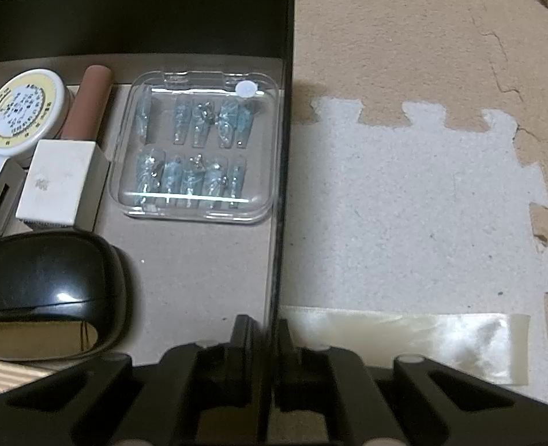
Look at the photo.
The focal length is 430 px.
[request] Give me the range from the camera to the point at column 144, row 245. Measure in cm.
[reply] Looks like 17.9 cm.
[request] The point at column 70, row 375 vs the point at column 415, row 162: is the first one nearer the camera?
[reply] yep
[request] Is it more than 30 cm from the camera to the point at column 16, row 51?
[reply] nope
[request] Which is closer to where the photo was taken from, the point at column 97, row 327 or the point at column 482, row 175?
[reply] The point at column 97, row 327 is closer.
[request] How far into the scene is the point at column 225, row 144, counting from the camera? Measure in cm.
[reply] Depth: 19.0 cm.
